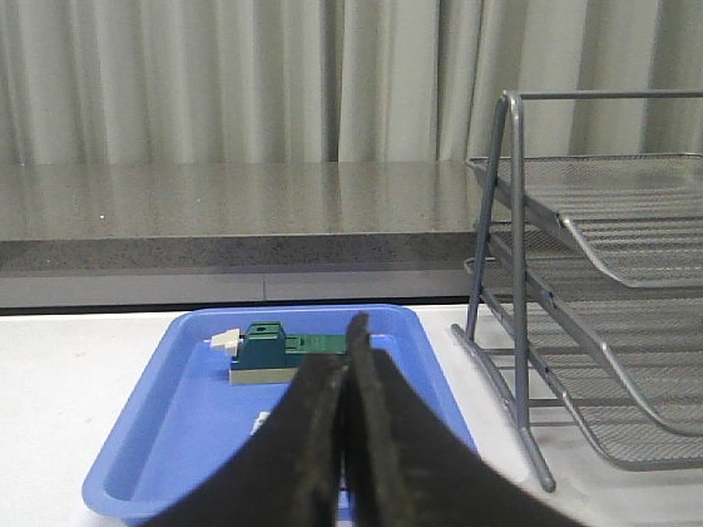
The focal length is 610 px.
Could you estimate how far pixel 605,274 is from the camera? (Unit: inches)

15.0 inches.

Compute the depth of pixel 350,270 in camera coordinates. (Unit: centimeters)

75.8 centimeters.

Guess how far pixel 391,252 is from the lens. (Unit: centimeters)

75.1 centimeters.

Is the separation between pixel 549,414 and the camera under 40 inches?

Yes.

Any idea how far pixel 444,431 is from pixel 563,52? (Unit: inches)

51.1 inches.

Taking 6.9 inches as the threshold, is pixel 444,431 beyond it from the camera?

No.

